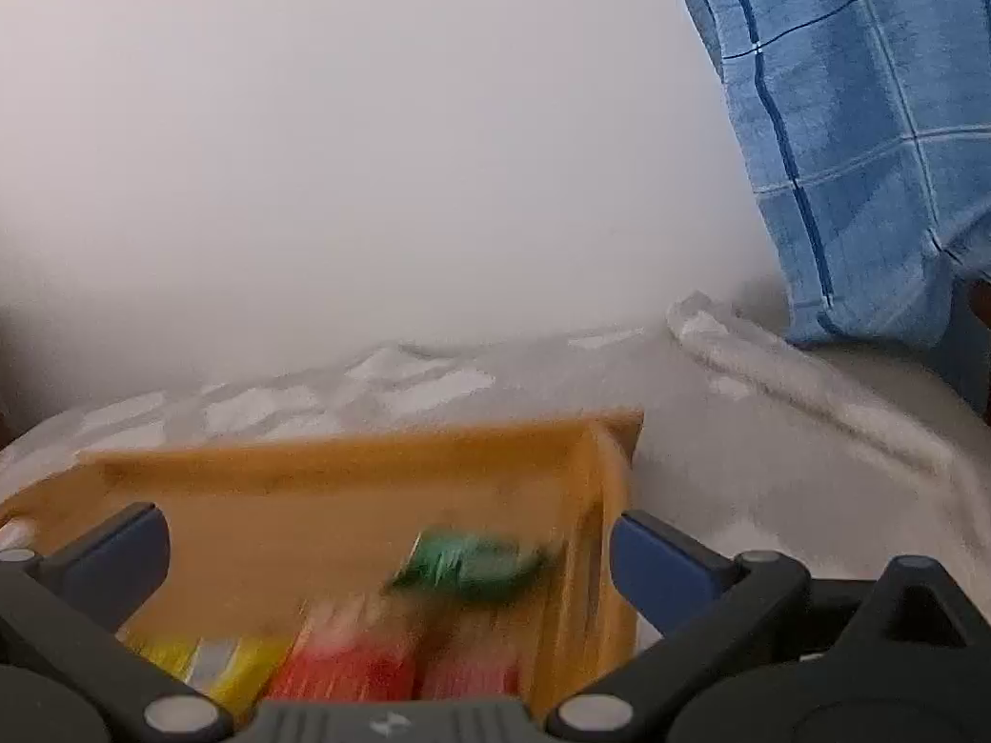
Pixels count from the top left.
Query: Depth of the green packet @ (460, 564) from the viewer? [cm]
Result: 26.5 cm
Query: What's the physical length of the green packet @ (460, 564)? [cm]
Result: 5.1 cm
